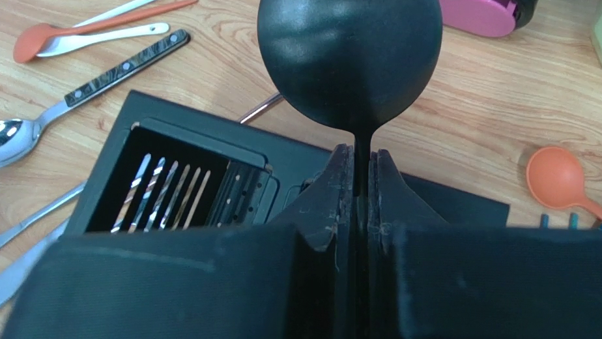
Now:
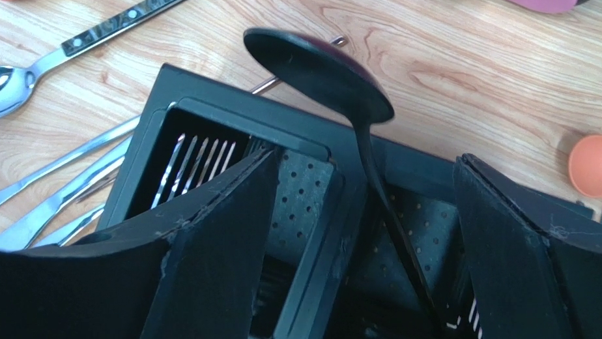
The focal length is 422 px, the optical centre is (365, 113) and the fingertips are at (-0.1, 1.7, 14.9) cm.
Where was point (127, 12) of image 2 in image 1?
[122, 65]
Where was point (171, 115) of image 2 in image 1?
[133, 133]
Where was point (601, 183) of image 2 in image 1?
[561, 194]
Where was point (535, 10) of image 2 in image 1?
[484, 35]
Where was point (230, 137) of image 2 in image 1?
[202, 163]
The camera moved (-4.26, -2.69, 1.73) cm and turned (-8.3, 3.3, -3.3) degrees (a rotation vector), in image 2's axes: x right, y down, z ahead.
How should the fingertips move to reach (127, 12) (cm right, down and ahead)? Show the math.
In image 1: (122, 65)
Lens distortion: small
Without the rotation = (122, 65) rotated by (8.3, -3.3, 3.3) degrees = (86, -17)
Shift in x = 86 - 127 = -41 px
Pixels from centre = 86 - 365 = -279 px
Depth = (focal length * move right - pixels from centre * move ahead) / shift = (422 * (-4.26) - (-279) * 1.73) / (-41) = (-1797.72 - (-482.67)) / (-41) = -1315.05 / (-41) = 32.1 cm
Right of the camera ≈ -18.3 cm
Down from the camera ≈ -7.8 cm
Offset = (right, down, depth) - fingertips = (-18.3, -7.8, 32.1) - (-0.1, 1.7, 14.9) = (-18.2, -9.5, 17.2) cm
If I closed now, would that point be between the fingertips? no
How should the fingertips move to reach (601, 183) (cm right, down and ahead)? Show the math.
In image 1: (561, 194)
Lens distortion: small
Without the rotation = (561, 194) rotated by (8.3, -3.3, 3.3) degrees = (526, 141)
Shift in x = 526 - 601 = -75 px
Pixels from centre = 526 - 365 = 161 px
Depth = (focal length * move right - pixels from centre * move ahead) / shift = (422 * (-4.26) - 161 * 1.73) / (-75) = (-1797.72 - 278.53) / (-75) = -2076.25 / (-75) = 27.7 cm
Right of the camera ≈ 15.6 cm
Down from the camera ≈ 4.7 cm
Offset = (right, down, depth) - fingertips = (15.6, 4.7, 27.7) - (-0.1, 1.7, 14.9) = (15.7, 3.0, 12.8) cm
If I closed now, would that point be between the fingertips? no
